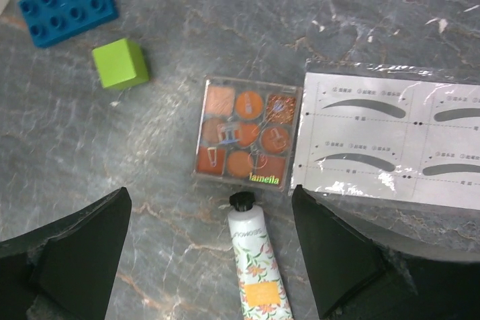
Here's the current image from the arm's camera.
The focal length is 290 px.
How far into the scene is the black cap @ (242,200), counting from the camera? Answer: 0.195 meters
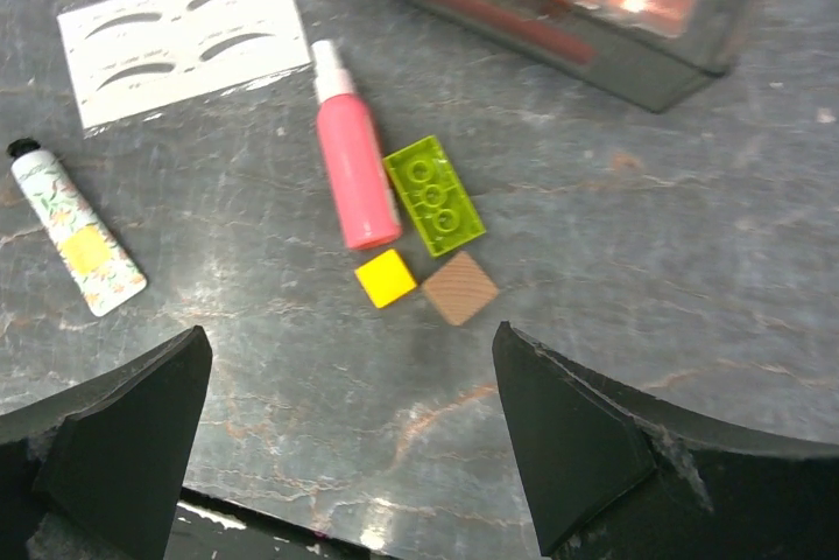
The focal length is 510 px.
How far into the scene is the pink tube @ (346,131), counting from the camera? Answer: 0.283 meters
